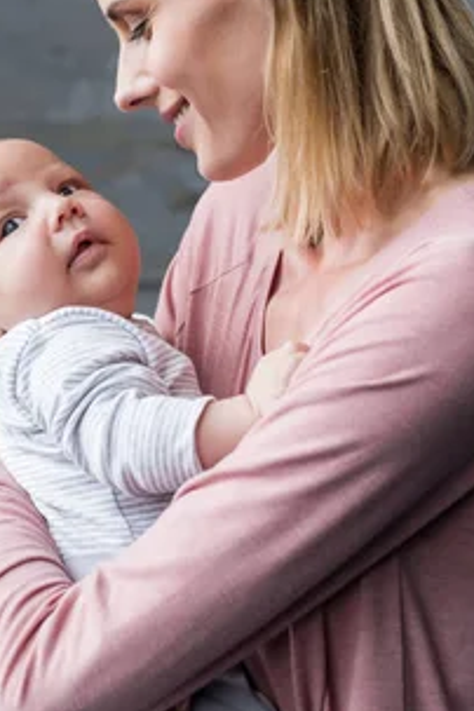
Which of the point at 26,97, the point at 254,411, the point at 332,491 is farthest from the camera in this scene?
the point at 26,97

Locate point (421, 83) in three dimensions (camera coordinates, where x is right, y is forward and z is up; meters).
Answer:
(0.13, 1.23, 0.20)

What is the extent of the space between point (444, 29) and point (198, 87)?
0.64ft

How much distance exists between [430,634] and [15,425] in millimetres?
440

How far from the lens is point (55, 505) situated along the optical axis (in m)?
1.39

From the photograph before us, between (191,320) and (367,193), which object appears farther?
(191,320)

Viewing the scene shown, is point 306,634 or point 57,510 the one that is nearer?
point 306,634

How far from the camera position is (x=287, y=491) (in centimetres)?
111

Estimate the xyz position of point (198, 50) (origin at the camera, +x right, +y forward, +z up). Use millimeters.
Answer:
(-30, 1287, 234)

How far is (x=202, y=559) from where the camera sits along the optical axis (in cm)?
112

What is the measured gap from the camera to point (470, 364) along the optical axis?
111 cm

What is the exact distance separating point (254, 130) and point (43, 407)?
0.94ft

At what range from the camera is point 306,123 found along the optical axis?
125cm

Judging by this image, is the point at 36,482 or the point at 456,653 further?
the point at 36,482

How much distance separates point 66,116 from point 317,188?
2.89m

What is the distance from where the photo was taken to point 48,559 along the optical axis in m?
1.27

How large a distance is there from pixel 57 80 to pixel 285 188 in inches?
112

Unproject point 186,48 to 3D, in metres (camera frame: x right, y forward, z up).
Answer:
(-0.04, 1.29, 0.24)

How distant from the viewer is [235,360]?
1.47 metres

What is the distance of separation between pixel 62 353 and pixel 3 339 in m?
0.08

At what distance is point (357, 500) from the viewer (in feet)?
3.62

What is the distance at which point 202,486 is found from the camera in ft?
3.78

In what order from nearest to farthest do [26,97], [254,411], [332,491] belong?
[332,491], [254,411], [26,97]
